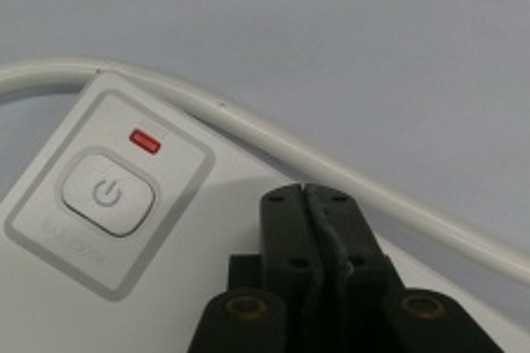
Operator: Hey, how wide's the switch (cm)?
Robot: 2
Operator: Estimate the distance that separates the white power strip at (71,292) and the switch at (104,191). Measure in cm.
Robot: 2
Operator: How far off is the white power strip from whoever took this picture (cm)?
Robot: 10
